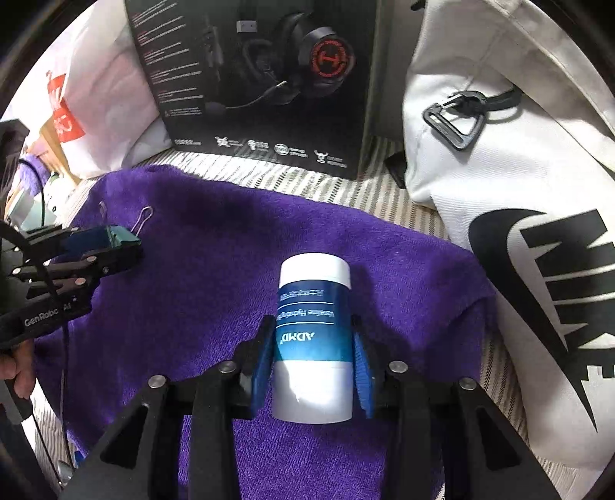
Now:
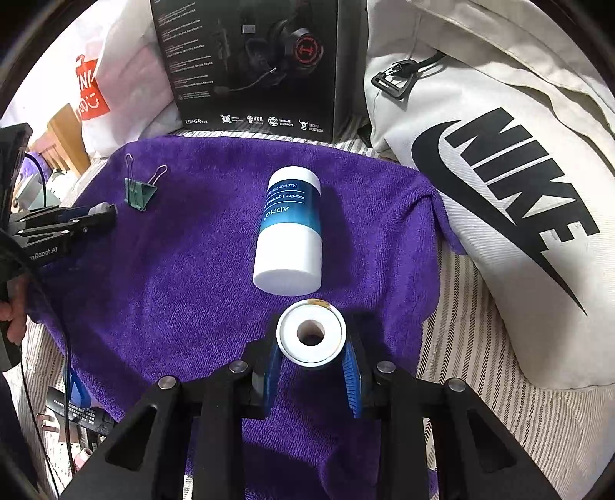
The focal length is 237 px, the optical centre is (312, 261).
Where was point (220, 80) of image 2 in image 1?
[212, 94]
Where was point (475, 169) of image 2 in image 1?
[547, 283]
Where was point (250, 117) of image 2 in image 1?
[252, 142]
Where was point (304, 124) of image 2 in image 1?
[321, 156]
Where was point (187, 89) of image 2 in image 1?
[173, 104]
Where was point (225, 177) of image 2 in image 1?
[224, 237]
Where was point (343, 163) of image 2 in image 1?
[381, 240]
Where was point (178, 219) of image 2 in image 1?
[170, 293]
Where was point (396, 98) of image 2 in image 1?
[456, 148]
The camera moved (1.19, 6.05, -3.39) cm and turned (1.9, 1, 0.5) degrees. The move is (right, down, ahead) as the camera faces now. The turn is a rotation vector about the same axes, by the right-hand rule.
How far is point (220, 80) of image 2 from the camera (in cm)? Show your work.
Match in image 1: (212, 94)
Lens distortion: too large to triangulate
Depth ~ 18.0 cm
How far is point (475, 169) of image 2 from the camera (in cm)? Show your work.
Match in image 1: (547, 283)
Lens distortion: too large to triangulate
Depth ~ 9.9 cm
